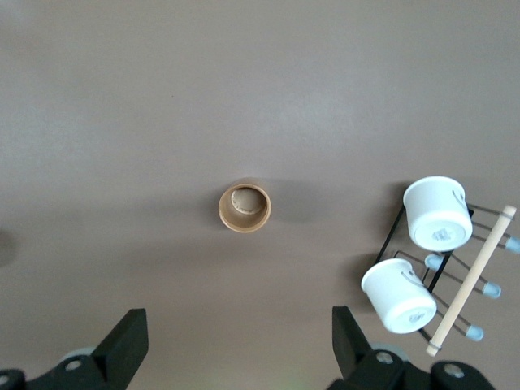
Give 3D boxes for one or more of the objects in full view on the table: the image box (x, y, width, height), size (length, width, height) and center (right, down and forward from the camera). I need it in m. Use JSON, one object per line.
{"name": "brown cup", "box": [219, 178, 52, 55], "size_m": [0.084, 0.079, 0.104], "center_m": [-0.026, 0.015, 0.564]}

